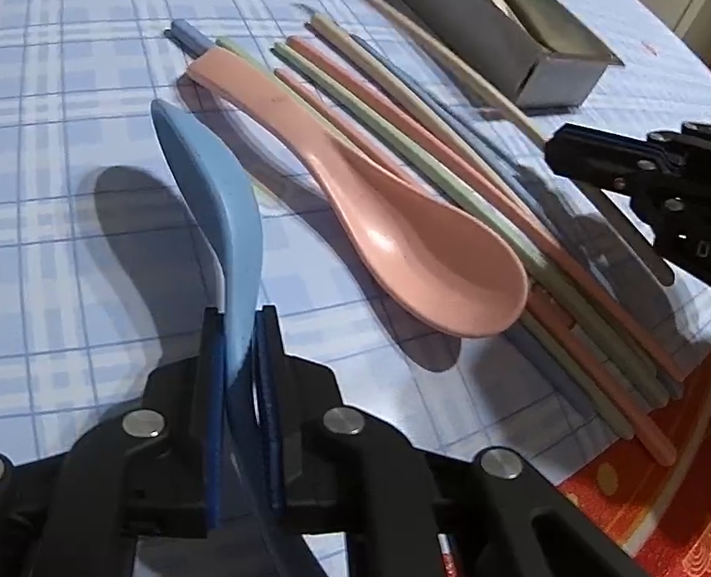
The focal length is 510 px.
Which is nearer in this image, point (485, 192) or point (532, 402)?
point (532, 402)

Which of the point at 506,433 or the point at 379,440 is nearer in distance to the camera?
the point at 379,440

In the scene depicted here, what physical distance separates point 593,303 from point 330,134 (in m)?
0.124

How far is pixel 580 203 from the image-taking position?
0.761 feet

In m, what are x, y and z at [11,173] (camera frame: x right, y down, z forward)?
(-0.107, -0.034, 0.130)

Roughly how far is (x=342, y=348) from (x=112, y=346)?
0.208 feet

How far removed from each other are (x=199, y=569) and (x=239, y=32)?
21.2 cm

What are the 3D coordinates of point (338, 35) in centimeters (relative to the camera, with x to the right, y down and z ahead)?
(-0.4, -12.0, 22.3)

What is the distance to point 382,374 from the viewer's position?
146 mm

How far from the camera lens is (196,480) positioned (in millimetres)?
73

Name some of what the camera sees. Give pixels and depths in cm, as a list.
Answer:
- blue spoon [215,199]: 11.5 cm

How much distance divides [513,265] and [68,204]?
0.448 feet

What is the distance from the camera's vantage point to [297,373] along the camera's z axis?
97 millimetres

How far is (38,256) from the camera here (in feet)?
0.401

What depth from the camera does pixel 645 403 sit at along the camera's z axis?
17.8 cm

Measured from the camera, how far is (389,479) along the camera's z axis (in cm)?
7.4

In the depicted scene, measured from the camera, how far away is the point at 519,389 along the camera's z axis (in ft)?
0.532

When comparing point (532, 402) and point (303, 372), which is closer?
point (303, 372)
